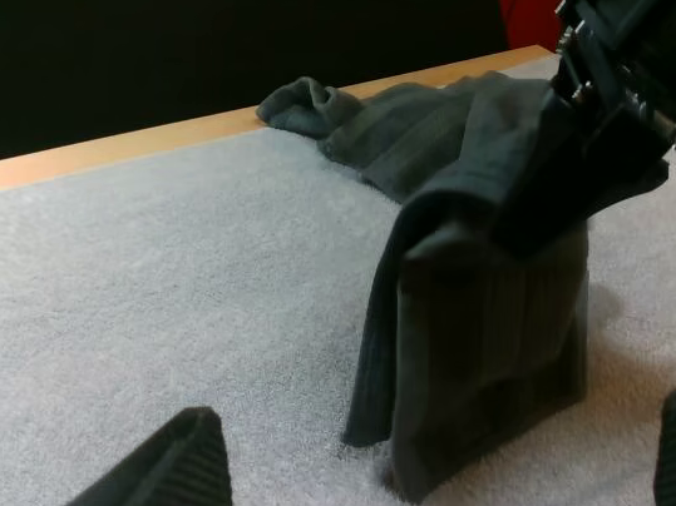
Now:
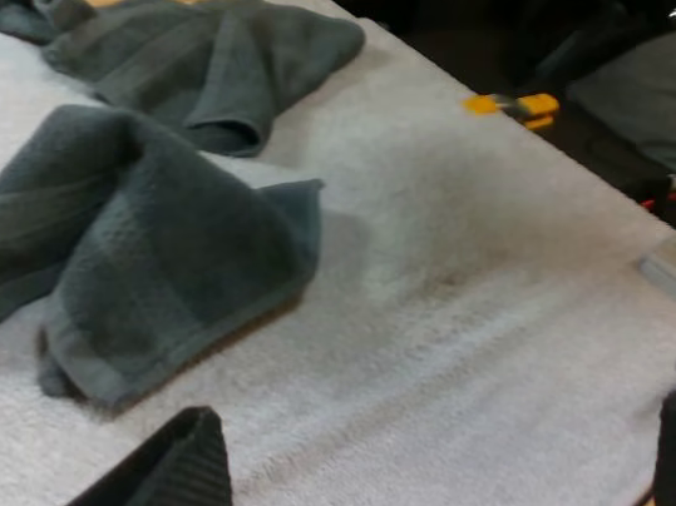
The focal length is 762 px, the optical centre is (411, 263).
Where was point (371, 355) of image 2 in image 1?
[634, 428]
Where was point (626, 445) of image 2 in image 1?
out of view
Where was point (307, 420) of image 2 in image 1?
[571, 494]
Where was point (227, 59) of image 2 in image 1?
[478, 137]
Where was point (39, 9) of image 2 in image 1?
[317, 108]
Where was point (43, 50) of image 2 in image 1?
[319, 143]
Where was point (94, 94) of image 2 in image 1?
[363, 179]
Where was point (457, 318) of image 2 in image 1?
out of view
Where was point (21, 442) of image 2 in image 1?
[312, 500]
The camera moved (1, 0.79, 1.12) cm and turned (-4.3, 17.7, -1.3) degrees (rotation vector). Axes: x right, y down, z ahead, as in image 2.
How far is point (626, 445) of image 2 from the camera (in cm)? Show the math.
Same point in image 1: out of view, so can't triangulate
Depth by eye ≈ 49.4 cm
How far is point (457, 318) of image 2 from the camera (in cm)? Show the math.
Same point in image 1: out of view, so can't triangulate
Depth by eye ≈ 54.5 cm
